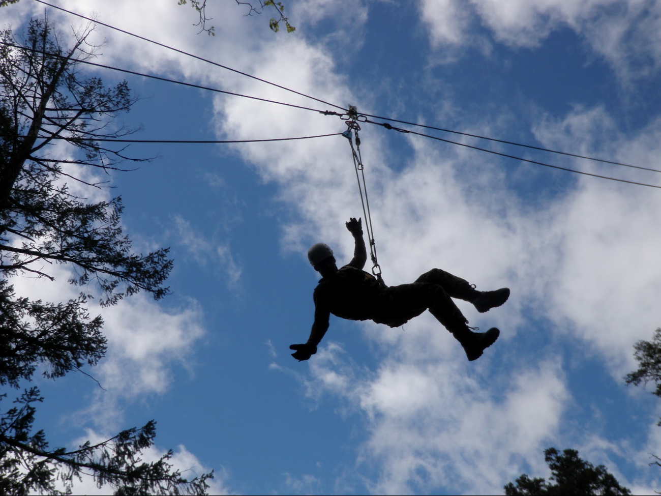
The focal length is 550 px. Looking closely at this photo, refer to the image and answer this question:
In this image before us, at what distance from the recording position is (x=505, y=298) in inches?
199

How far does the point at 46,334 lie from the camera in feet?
24.5

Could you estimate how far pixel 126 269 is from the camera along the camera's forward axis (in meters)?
8.57

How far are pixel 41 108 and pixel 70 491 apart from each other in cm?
551

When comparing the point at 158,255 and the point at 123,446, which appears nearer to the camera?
the point at 123,446

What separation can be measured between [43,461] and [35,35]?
6.48 metres

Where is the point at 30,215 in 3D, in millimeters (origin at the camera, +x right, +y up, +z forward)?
(-4212, 457, 7730)

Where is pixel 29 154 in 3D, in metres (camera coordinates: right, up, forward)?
(-4.27, 1.33, 7.82)

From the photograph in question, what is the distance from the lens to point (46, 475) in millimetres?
6785

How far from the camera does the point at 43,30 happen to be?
8.88 m

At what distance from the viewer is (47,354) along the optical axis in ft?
24.9

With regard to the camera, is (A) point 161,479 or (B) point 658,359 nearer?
(A) point 161,479

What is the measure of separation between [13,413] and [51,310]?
1.50 m

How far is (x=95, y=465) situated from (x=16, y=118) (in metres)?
4.97

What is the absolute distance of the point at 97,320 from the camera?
26.3 ft

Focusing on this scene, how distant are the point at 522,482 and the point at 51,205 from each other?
19815 mm

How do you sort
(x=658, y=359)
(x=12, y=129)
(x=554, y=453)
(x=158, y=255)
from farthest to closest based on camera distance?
1. (x=554, y=453)
2. (x=658, y=359)
3. (x=158, y=255)
4. (x=12, y=129)

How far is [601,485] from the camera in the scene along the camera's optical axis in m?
19.2

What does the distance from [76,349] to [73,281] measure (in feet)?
4.44

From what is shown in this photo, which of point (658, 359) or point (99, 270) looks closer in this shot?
point (99, 270)

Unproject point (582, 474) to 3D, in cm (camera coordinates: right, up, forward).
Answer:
(897, -807, 1961)

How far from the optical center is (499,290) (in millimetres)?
5070

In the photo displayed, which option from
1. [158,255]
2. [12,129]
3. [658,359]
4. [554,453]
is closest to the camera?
[12,129]
